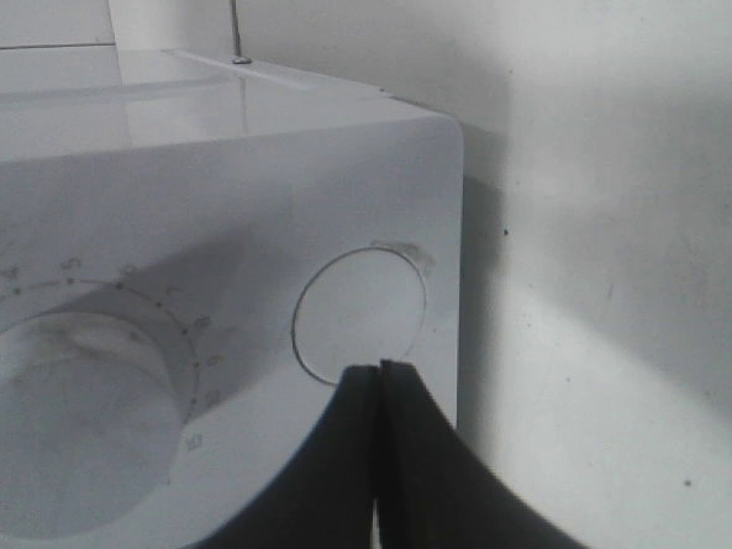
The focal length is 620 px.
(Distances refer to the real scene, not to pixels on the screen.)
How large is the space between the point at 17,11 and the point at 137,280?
81.9cm

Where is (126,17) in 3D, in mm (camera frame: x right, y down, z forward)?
(-277, -298, 713)

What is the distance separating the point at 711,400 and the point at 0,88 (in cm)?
21.8

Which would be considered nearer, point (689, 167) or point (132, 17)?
point (689, 167)

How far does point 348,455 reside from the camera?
0.277 ft

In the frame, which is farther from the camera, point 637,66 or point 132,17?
point 132,17

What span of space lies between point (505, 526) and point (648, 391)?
0.080 metres

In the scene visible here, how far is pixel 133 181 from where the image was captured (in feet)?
0.384

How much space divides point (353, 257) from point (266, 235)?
0.073 ft

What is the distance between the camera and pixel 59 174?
0.111m

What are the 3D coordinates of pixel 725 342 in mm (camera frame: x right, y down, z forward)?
(67, 13, 115)

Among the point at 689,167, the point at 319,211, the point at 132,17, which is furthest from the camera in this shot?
the point at 132,17

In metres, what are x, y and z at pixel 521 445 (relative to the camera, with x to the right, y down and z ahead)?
(0.045, 0.049, 0.180)

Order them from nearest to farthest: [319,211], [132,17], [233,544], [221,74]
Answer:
[233,544] → [319,211] → [221,74] → [132,17]

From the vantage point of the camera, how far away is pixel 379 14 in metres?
0.207

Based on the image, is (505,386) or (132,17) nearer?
(505,386)

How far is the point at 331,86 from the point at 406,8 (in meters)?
0.035

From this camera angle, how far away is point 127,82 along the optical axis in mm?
216

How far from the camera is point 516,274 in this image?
16.6 centimetres

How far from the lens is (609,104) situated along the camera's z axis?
0.128 meters

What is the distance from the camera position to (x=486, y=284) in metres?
0.179

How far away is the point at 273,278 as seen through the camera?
0.446 feet

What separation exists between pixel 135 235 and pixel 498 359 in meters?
0.108
